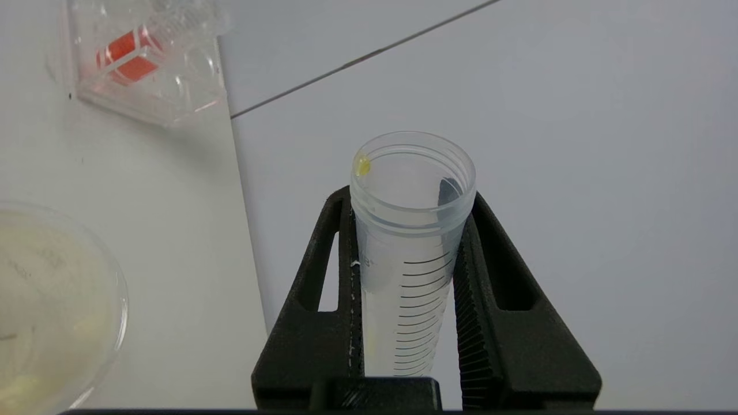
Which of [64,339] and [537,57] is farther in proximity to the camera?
[537,57]

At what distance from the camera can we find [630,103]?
0.319 metres

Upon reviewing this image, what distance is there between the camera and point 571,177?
32.8 cm

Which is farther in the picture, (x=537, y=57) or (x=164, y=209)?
(x=537, y=57)

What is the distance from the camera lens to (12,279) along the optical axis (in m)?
0.211

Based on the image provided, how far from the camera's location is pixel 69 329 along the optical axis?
230 millimetres

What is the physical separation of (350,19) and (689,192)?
0.364 m

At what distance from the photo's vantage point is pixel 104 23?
0.308 meters

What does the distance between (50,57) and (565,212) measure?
0.419 m

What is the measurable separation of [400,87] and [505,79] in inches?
4.07

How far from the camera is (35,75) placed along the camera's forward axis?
255mm

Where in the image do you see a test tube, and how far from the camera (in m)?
(403, 254), 0.141 m

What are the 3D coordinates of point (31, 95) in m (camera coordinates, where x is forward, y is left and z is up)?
(0.248, 0.227, 0.078)

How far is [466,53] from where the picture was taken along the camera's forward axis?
0.371 metres

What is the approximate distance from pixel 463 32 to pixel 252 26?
0.860 ft

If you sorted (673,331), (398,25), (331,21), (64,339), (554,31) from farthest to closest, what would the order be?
(331,21) > (398,25) > (554,31) > (673,331) > (64,339)

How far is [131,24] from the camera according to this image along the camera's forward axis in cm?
31.7

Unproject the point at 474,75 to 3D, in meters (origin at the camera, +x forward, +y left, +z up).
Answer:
(0.366, -0.101, 0.134)
